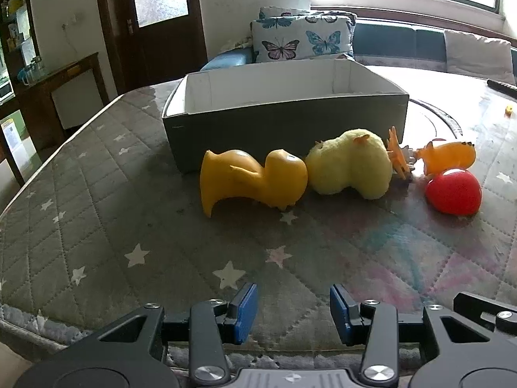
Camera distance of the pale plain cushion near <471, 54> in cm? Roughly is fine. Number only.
154
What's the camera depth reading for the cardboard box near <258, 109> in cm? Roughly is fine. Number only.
27
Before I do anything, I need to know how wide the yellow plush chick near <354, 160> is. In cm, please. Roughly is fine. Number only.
5
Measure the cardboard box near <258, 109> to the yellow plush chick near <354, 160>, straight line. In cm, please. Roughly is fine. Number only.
11
